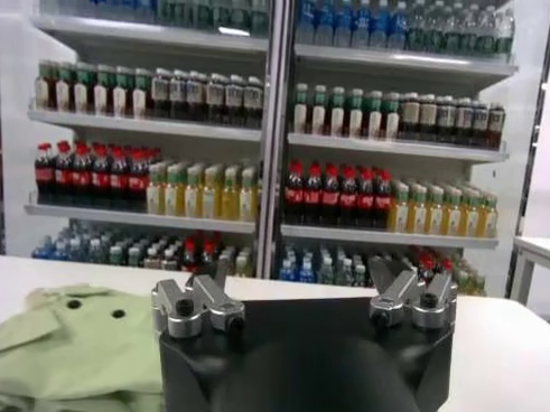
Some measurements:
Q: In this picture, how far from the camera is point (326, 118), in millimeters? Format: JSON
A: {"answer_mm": 1482}
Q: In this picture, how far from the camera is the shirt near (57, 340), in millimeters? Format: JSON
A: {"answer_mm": 374}
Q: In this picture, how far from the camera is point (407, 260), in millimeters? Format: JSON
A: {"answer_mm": 1598}
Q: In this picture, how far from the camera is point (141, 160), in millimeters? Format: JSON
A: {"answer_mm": 1514}
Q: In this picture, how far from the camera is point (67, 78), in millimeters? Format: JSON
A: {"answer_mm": 1495}
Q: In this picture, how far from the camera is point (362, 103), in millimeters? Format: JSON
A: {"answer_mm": 1453}
